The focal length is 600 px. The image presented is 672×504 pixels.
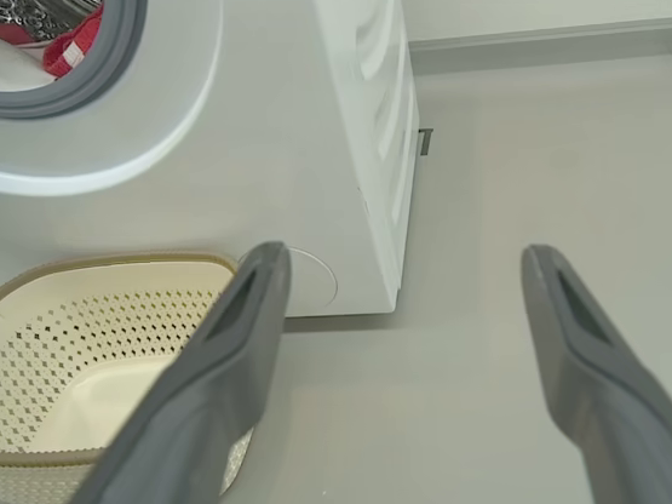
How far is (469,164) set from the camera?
0.85 m

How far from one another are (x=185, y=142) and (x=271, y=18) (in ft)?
0.46

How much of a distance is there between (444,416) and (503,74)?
0.73 meters

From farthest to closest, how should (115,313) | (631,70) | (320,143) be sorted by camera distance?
(631,70), (115,313), (320,143)

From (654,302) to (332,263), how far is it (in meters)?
0.34

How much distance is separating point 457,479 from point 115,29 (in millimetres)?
465

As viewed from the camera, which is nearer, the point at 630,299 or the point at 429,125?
the point at 630,299

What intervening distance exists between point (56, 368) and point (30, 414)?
0.05 meters

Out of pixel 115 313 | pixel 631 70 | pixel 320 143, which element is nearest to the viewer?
pixel 320 143

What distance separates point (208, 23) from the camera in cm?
46.5

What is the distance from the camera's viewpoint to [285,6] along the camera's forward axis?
43.7 centimetres

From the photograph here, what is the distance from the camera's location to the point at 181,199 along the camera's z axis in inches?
22.33

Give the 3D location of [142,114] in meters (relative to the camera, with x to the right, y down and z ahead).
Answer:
(-0.168, -0.120, 0.531)

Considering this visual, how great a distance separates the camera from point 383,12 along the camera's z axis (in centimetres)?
67.4

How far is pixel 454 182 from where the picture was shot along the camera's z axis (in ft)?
2.72

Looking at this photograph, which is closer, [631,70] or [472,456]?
[472,456]

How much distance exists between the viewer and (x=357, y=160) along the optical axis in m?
0.52

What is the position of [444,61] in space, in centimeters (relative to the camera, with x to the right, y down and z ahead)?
(21.6, -37.6, 115.0)

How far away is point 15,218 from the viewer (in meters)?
0.61

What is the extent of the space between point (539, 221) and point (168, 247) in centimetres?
43.9

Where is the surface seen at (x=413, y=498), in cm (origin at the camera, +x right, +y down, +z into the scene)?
(6.6, 20.7, 49.1)

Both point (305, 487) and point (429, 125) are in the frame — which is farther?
point (429, 125)

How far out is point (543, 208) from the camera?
2.426 feet
